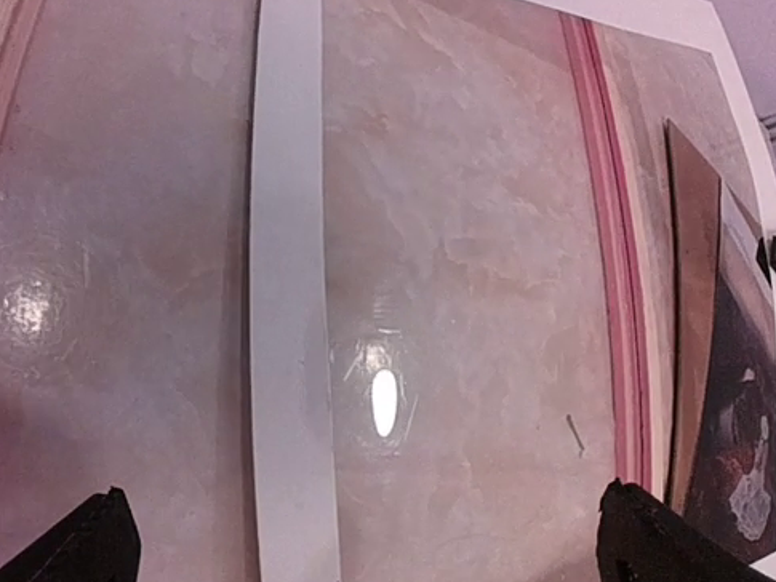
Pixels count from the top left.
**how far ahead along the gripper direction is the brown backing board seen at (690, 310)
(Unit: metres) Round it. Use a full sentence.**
The brown backing board seen at (690, 310) lies ahead of the gripper tips, along the gripper axis, by 0.23 m.

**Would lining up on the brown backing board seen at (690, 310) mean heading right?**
yes

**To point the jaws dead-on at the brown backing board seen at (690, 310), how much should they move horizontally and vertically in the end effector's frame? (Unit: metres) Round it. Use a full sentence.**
Aligning the claw with the brown backing board seen at (690, 310) in gripper coordinates takes 0.23 m right and 0.10 m down.

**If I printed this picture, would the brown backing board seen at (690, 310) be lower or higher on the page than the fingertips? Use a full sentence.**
The brown backing board seen at (690, 310) is higher in the picture.

